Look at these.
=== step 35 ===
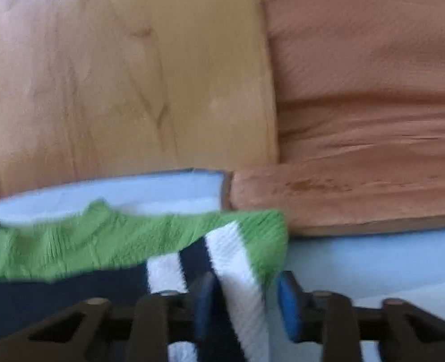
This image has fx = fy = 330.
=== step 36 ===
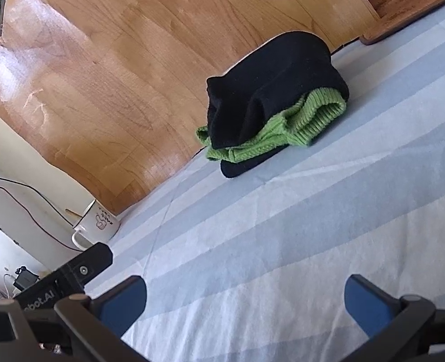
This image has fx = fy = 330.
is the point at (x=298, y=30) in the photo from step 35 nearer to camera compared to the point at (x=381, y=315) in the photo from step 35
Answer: No.
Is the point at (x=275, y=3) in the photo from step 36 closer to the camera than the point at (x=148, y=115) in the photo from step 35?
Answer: No.
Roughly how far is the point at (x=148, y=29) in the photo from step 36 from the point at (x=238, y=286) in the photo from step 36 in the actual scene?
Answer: 488 mm.
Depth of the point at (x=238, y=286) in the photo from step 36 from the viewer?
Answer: 262 mm.
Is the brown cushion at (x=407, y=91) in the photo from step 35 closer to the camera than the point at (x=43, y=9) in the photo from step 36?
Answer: Yes.
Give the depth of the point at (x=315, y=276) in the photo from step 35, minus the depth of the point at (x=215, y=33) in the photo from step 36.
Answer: -363 mm.
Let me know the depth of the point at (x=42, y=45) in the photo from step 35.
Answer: 273 mm.
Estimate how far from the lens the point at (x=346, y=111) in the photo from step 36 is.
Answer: 321 mm.
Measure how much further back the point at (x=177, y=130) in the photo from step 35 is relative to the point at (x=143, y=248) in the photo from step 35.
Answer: 94 mm.
